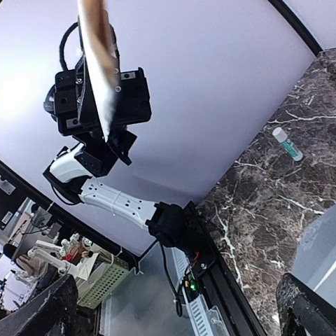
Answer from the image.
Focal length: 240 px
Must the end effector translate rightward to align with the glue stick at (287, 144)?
yep
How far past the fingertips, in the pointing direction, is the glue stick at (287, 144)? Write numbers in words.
three hundred seventy-nine millimetres
